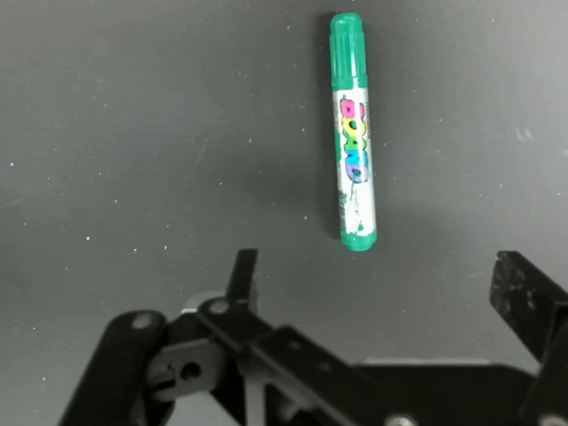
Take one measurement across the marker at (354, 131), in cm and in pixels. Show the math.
Actual span: about 1.7 cm
Edge pixels: (335, 133), (369, 131)
Apparent span = sqrt((369 - 335)^2 + (133 - 131)^2) = 34 px
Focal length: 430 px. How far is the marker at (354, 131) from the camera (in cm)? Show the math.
Distance from the camera = focal length * actual span / apparent span = 430 * 1.7 / 34 = 21.5 cm
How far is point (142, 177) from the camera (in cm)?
24.3
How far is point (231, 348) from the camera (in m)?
0.100
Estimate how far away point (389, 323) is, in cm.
27.8
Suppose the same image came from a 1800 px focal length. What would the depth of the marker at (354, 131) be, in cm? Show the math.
Distance from the camera = focal length * actual span / apparent span = 1800 * 1.7 / 34 = 90.0 cm
